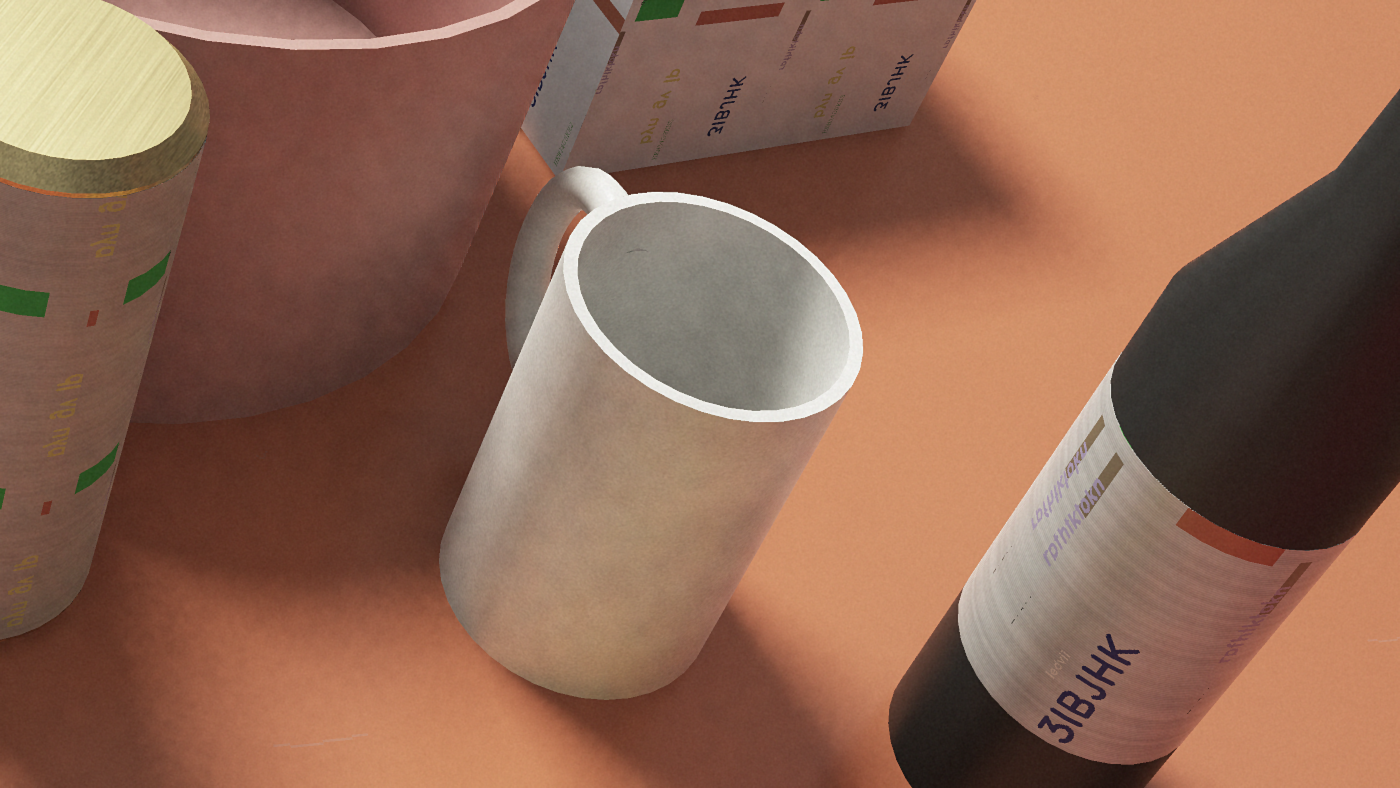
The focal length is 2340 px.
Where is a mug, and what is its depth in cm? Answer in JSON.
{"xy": [624, 462], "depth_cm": 47.4}
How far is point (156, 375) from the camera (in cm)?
52.3
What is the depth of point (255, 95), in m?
0.47
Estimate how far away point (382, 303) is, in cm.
54.7
